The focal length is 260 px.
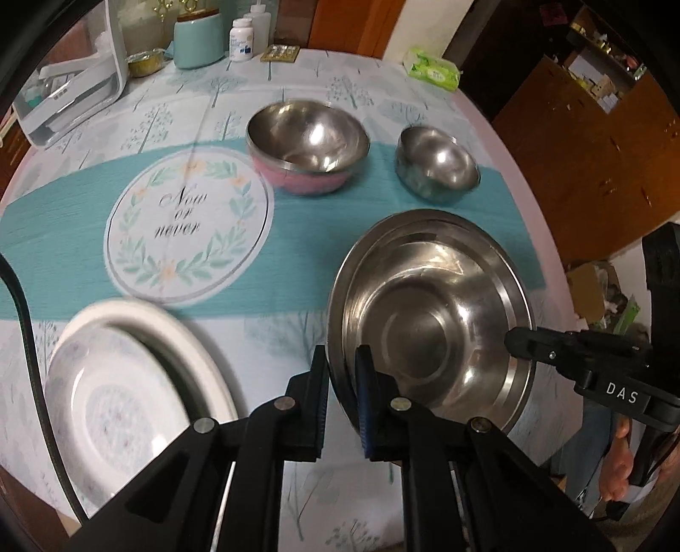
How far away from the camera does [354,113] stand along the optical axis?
0.343 meters

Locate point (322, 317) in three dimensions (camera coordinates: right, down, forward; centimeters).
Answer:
(-1.4, 2.6, 23.1)

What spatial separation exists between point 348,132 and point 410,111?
243 millimetres

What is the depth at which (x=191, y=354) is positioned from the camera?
178 millimetres

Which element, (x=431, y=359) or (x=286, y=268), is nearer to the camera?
(x=431, y=359)

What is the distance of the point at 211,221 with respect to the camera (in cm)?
23.6

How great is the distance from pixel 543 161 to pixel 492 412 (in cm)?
192.9

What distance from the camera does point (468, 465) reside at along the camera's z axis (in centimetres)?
6.1

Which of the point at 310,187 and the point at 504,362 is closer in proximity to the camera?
the point at 504,362

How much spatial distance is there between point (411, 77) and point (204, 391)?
2.309 ft

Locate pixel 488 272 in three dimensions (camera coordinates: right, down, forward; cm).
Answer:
(11.0, -1.1, 16.9)

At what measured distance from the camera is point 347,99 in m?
0.355

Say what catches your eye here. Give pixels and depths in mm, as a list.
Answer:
- steel plate [429,314]: 179 mm

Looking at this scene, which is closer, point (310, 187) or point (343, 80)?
point (310, 187)

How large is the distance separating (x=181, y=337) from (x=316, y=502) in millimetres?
184

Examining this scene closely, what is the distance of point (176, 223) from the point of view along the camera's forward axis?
0.745 ft

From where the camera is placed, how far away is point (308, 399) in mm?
83

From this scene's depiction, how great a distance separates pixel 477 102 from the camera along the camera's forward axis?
208.8 cm
